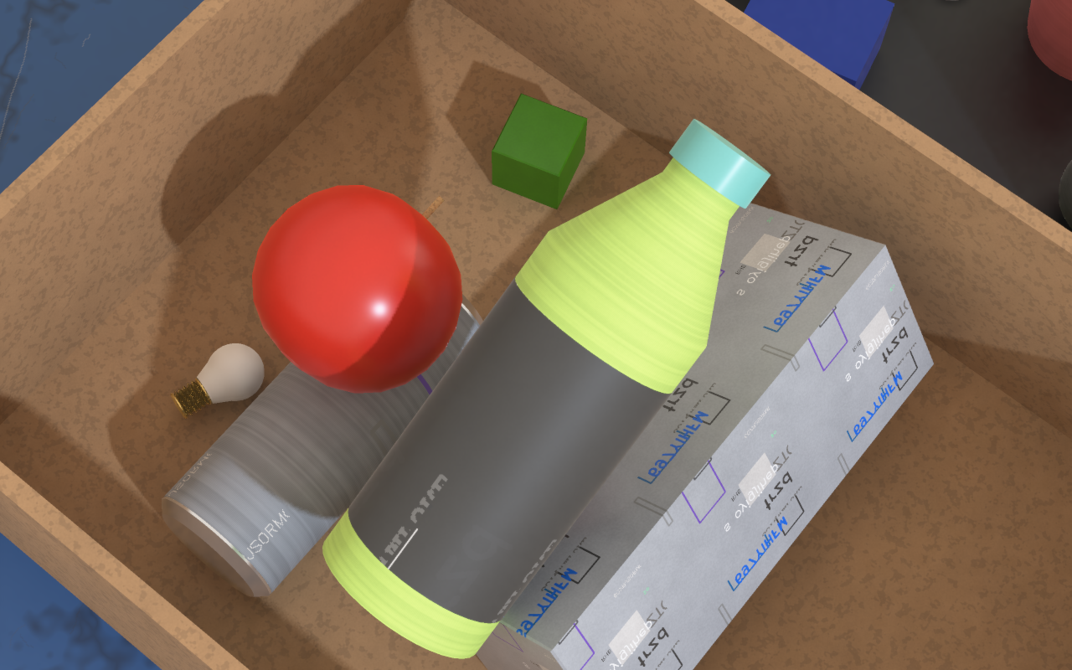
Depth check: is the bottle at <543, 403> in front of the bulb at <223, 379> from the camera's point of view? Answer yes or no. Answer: Yes
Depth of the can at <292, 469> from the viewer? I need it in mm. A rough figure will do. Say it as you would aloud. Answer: Six hundred ninety-eight millimetres
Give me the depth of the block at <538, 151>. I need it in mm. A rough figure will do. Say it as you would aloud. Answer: Seven hundred seventy-eight millimetres
